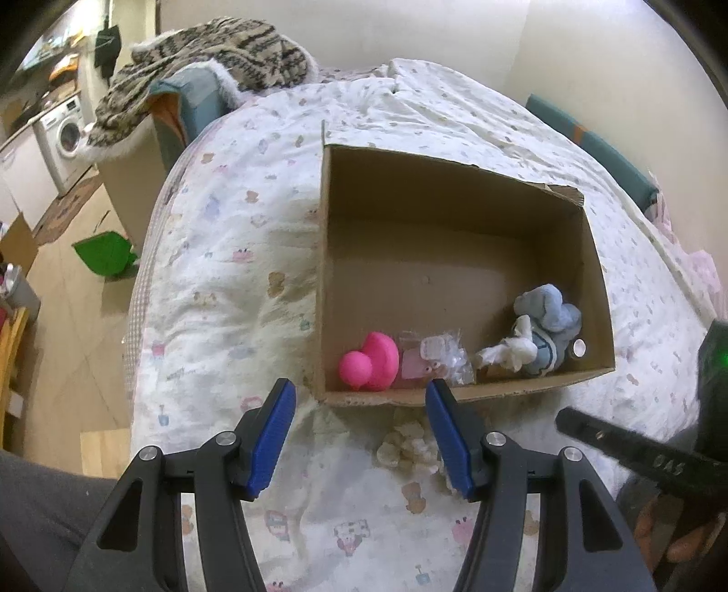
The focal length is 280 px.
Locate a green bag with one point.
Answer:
(105, 253)

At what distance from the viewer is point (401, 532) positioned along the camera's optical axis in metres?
0.169

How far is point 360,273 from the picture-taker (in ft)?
0.903

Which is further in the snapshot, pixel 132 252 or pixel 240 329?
pixel 132 252

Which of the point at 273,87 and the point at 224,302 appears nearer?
the point at 224,302

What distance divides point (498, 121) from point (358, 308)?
1137 millimetres

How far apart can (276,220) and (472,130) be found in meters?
0.769

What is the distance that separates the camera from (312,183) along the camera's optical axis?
39.8 cm

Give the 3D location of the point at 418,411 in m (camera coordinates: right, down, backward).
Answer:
(0.049, 0.085, -0.222)

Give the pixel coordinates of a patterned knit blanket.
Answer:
[204, 49]

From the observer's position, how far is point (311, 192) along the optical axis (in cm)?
38.2

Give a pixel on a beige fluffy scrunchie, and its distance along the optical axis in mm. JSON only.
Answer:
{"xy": [409, 446], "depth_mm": 195}

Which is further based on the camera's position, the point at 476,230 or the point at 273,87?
the point at 273,87

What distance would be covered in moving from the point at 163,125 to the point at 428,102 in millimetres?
872

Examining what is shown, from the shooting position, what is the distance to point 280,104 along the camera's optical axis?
540 millimetres

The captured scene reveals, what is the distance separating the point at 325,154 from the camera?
0.186 metres

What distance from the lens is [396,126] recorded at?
663 mm

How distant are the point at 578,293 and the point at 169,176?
592mm

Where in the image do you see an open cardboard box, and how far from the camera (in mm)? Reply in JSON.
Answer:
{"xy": [455, 237], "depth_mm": 302}

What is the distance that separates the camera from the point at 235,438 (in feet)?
0.246

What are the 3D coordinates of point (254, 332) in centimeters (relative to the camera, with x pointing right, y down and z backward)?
(-10.2, 2.1, -25.7)

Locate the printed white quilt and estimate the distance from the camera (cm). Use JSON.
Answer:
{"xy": [227, 273], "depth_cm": 27.1}

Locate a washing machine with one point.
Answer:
(63, 136)
